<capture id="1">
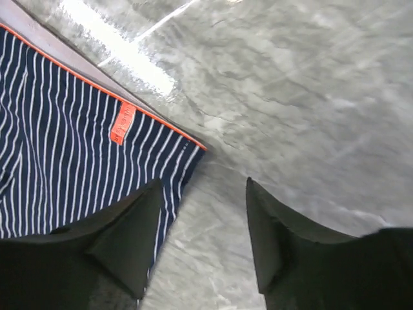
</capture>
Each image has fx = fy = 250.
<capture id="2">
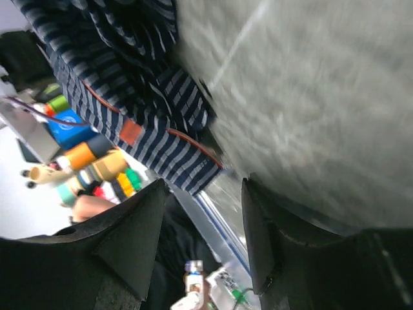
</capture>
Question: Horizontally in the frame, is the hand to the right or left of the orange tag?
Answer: Right.

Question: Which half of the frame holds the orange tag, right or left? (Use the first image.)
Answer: Left.

